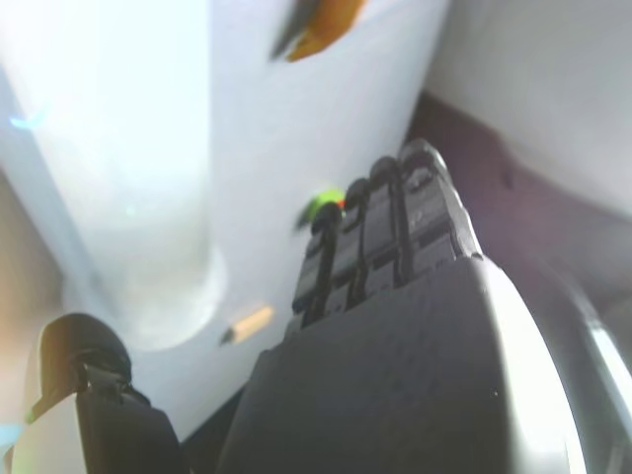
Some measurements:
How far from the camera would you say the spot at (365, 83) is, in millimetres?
about 302 mm
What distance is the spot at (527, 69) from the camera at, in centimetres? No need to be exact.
about 38 cm
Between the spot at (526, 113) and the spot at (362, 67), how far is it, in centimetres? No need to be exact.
about 26 cm
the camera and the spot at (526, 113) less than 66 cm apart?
yes
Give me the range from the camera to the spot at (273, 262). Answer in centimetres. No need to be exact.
about 40 cm
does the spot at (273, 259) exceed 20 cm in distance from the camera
yes
